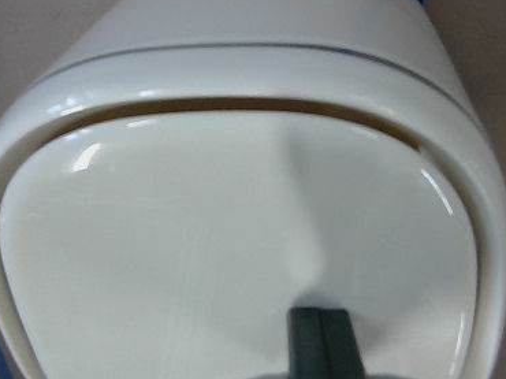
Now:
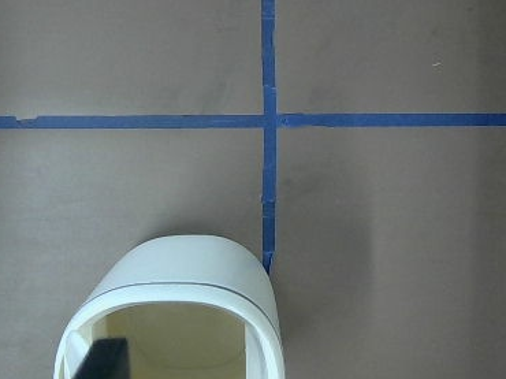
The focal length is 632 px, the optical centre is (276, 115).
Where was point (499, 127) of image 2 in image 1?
out of view
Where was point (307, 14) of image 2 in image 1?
out of view
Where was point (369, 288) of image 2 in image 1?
out of view
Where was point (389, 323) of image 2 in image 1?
out of view
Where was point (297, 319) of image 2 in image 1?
[473, 90]
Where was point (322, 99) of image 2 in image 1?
out of view
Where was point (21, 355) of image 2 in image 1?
hidden
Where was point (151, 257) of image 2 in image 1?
out of view
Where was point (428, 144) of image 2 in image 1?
out of view
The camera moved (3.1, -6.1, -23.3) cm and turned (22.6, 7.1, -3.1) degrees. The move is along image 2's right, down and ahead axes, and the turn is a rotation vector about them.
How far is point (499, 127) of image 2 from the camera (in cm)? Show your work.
Same point in image 1: out of view, so can't triangulate
Depth by eye ≈ 47.5 cm
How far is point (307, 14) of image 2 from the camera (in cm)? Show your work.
Same point in image 1: out of view, so can't triangulate
Depth by eye ≈ 46.3 cm
